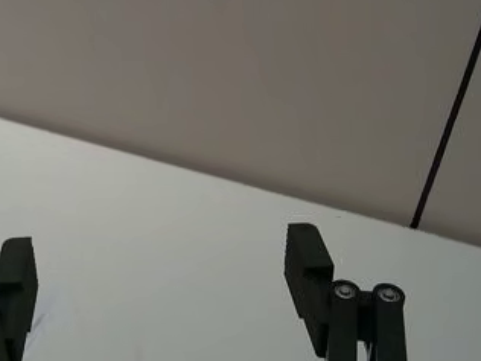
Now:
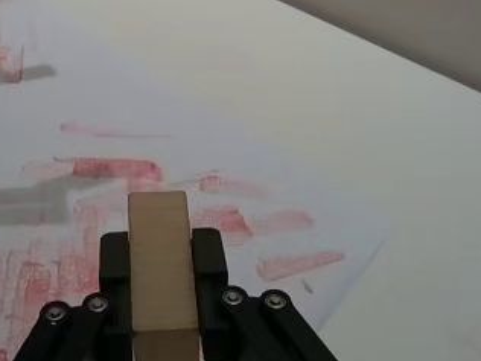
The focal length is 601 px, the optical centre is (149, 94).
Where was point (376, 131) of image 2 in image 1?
[55, 214]
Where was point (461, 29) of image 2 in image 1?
[127, 111]
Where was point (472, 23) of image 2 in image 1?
[132, 105]
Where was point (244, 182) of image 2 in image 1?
out of view
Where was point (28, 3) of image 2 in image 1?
out of view
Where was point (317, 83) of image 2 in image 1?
[10, 183]
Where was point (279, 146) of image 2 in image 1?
out of view
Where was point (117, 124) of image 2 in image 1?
out of view
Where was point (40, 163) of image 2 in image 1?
out of view
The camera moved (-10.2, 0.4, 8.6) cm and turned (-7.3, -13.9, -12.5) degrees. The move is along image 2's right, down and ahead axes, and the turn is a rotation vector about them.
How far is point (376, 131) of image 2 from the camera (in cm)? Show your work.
Same point in image 1: (55, 214)
Lens distortion: small
Without the rotation = (55, 214) rotated by (7.3, 13.9, 12.5) degrees = (186, 128)
Disparity in x = 186 - 376 = -190 px
Pixels from centre = 186 - 149 = 37 px
Depth = (focal length * move right - pixels from centre * move ahead) / disparity = (601 * (-10.2) - 37 * 8.6) / (-190) = (-6130.2 - 318.2) / (-190) = -6448.4 / (-190) = 33.9 cm
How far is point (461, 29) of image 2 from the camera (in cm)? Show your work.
Same point in image 1: (127, 111)
Lens distortion: small
Without the rotation = (127, 111) rotated by (7.3, 13.9, 12.5) degrees = (279, 45)
Disparity in x = 279 - 461 = -182 px
Pixels from centre = 279 - 149 = 130 px
Depth = (focal length * move right - pixels from centre * move ahead) / disparity = (601 * (-10.2) - 130 * 8.6) / (-182) = (-6130.2 - 1118) / (-182) = -7248.2 / (-182) = 39.8 cm
